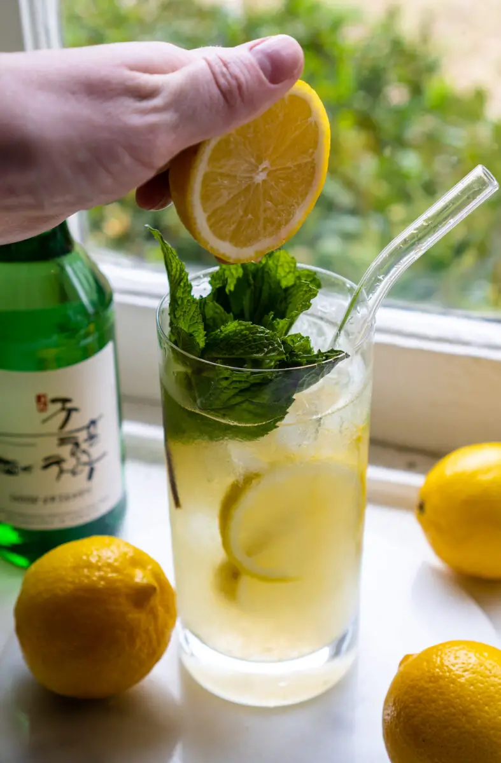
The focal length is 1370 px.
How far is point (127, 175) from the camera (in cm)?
42.8
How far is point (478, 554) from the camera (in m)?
0.54
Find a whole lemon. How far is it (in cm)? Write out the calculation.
Position in the image: (94, 617)
Opposite edges: (41, 682), (146, 554)
Span in pixels = √((146 − 41)² + (682 − 554)²) = 166 px
Physical span ≈ 5.9 cm
Depth = focal length × physical span ÷ span in pixels = 1370 × 5.9 ÷ 166 = 48.7 cm
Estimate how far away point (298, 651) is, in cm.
49.6
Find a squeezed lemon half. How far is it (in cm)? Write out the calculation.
Position in the image: (254, 179)
Opposite edges: (195, 239), (324, 109)
Span in pixels = √((324 − 195)² + (239 − 109)²) = 183 px
Physical span ≈ 6.1 cm
Depth = focal length × physical span ÷ span in pixels = 1370 × 6.1 ÷ 183 = 45.7 cm
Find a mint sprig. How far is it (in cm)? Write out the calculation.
Position in the image: (240, 346)
Opposite edges: (218, 437), (267, 254)
Span in pixels = √((267 − 218)² + (437 − 254)²) = 189 px
Physical span ≈ 6.3 cm
Depth = focal length × physical span ÷ span in pixels = 1370 × 6.3 ÷ 189 = 45.7 cm
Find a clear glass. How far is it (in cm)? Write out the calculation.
Position in the image: (270, 517)
Opposite edges: (261, 703), (316, 270)
Span in pixels = √((316 − 261)² + (703 − 270)²) = 436 px
Physical span ≈ 15.3 cm
Depth = focal length × physical span ÷ span in pixels = 1370 × 15.3 ÷ 436 = 48.1 cm
